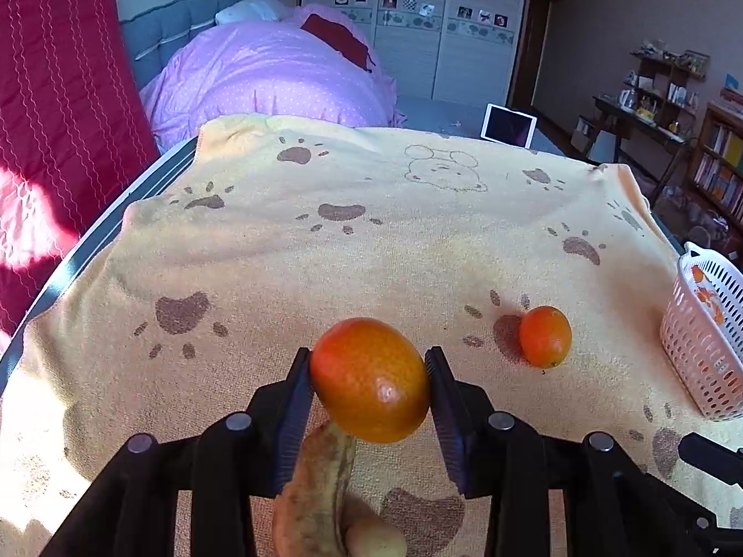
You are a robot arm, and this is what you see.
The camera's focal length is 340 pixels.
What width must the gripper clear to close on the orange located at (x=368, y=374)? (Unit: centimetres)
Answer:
About 3.4 centimetres
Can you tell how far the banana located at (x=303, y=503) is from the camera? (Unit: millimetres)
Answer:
About 116 millimetres
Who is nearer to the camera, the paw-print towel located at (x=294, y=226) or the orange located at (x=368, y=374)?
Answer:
The orange
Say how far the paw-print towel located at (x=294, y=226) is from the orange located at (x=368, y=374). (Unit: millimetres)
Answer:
About 207 millimetres
